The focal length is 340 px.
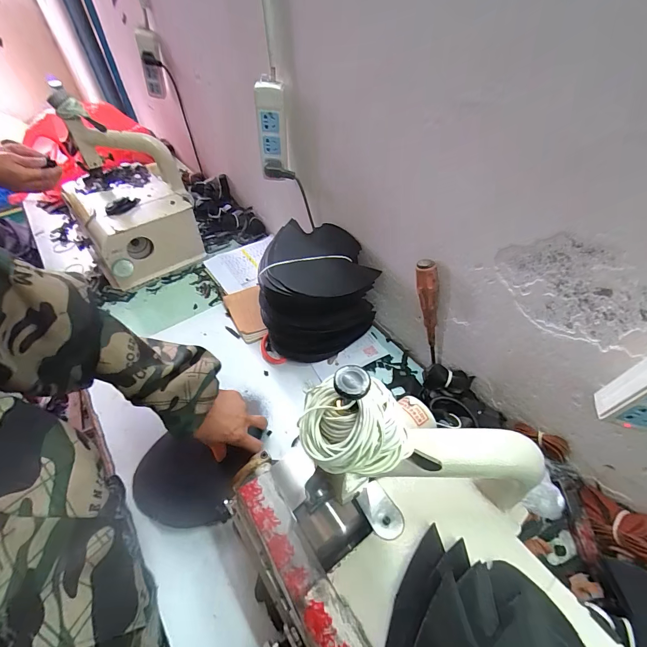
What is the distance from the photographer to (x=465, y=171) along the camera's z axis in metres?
0.823

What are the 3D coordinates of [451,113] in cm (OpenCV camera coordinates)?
(24.5, -40.3, 64.5)

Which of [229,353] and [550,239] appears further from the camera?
[229,353]

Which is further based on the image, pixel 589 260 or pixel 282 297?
pixel 282 297

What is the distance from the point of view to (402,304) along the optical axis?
635 mm

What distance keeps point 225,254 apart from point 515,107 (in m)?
0.730

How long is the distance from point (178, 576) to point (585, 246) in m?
0.621

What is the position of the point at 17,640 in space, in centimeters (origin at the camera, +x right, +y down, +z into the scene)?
(-18.6, 19.3, 20.5)

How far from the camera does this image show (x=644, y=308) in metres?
0.330

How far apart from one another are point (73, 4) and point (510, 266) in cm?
252.4

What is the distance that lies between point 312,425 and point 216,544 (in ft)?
1.167

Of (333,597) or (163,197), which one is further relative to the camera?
(163,197)

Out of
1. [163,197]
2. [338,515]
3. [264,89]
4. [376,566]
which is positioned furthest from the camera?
[163,197]

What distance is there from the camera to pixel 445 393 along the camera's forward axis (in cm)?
56.5

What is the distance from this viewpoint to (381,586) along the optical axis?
0.315 m

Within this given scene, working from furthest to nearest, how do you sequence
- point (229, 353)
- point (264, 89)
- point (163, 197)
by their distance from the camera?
1. point (163, 197)
2. point (229, 353)
3. point (264, 89)

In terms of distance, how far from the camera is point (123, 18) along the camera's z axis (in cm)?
91.5

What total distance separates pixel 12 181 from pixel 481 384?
1.033 meters

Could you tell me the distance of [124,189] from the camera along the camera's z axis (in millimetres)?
826

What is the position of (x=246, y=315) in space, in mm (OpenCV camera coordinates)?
(-164, -16, 714)

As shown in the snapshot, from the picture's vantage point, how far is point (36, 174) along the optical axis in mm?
730

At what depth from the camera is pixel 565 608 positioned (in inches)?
12.02

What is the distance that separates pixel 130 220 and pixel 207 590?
0.692 m
